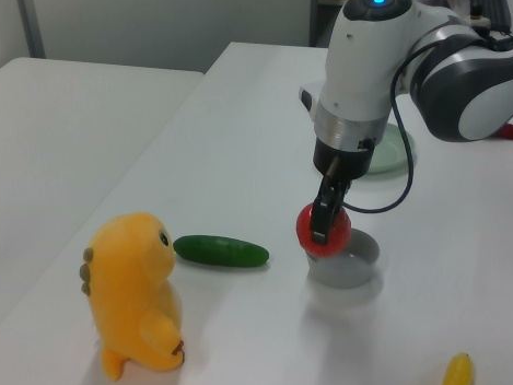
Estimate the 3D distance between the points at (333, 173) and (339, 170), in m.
0.010
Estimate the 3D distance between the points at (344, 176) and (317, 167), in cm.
3.7
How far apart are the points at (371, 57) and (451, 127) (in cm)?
11.3
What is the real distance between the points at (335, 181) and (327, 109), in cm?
10.7
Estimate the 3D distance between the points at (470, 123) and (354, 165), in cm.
17.1
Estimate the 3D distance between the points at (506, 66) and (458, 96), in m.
0.056
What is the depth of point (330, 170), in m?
0.854
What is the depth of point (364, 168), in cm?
85.7
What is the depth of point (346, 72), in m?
0.744
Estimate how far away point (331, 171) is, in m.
0.854
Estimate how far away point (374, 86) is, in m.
0.747
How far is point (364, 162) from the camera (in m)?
0.845
